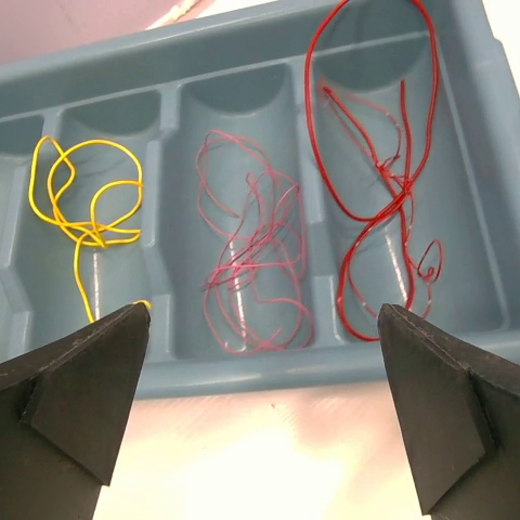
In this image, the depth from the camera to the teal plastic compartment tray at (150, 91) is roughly 15.3 inches.
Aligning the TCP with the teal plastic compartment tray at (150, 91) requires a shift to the left.
